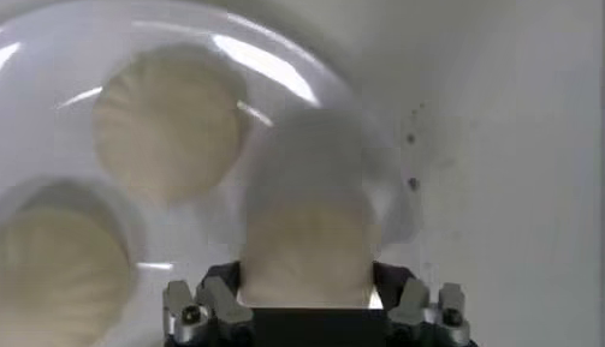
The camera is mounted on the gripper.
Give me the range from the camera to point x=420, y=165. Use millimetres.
Approximately 304mm.

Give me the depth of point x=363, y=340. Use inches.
I'd estimate 5.8in.

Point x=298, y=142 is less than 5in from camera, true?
no

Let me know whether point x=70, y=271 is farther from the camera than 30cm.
no

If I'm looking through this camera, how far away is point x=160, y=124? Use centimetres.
Its depth is about 23.6cm.

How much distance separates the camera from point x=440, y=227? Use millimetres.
307mm from the camera.

